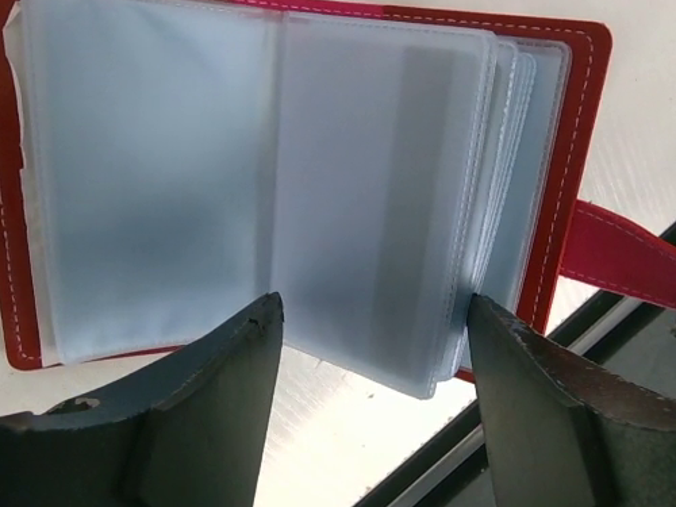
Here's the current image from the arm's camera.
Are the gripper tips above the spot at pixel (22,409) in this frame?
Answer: Yes.
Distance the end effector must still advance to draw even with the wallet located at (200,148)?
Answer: 1.1 in.
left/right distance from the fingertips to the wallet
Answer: 1.8 in left.
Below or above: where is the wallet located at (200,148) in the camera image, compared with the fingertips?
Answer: Above.
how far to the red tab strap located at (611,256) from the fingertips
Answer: 2.5 in.
